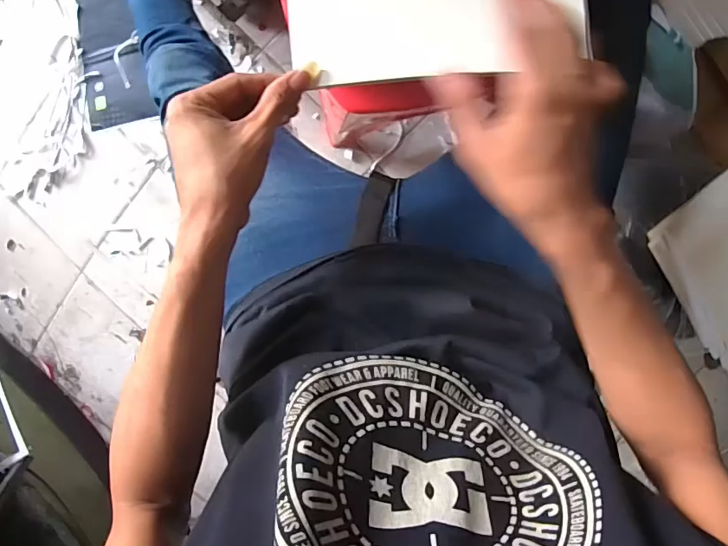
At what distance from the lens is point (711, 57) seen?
0.89m

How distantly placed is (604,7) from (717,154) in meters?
0.71

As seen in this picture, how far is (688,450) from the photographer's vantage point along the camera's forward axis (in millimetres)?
325

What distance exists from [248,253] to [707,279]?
1.954 ft

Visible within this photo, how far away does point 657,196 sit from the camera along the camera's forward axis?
2.335ft

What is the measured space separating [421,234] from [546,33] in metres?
0.22

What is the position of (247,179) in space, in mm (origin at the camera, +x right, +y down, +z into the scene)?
(-76, -60, 334)

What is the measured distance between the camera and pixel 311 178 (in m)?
0.51

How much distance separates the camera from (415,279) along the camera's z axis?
1.361 ft

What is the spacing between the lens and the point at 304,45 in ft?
1.15

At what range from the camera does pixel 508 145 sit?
0.29 metres

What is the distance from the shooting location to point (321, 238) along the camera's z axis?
473 millimetres

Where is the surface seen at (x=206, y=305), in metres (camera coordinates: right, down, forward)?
(-0.107, 0.022, 0.349)

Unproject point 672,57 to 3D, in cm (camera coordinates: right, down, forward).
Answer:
(49.4, -36.0, 70.8)

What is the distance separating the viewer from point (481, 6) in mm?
294
